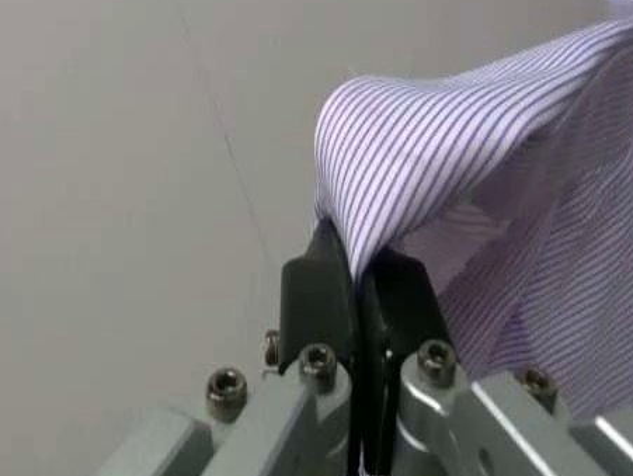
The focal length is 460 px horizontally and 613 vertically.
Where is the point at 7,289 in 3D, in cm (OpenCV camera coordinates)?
(-34.2, 4.3, 48.6)

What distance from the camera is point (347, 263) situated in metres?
0.126

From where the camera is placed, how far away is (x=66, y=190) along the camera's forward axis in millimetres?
503

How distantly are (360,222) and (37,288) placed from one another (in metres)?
0.494

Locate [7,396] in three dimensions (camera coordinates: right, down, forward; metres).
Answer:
(-0.344, 0.132, 0.485)

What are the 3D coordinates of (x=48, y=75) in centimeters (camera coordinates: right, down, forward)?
(-30.5, -13.9, 50.5)

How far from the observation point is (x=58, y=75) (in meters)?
0.508

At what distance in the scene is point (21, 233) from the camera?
491mm

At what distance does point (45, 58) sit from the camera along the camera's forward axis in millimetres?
506

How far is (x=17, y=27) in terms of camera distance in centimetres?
49.9

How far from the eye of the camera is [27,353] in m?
0.490

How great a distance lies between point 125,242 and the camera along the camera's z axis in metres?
0.520

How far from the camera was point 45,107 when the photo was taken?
503mm
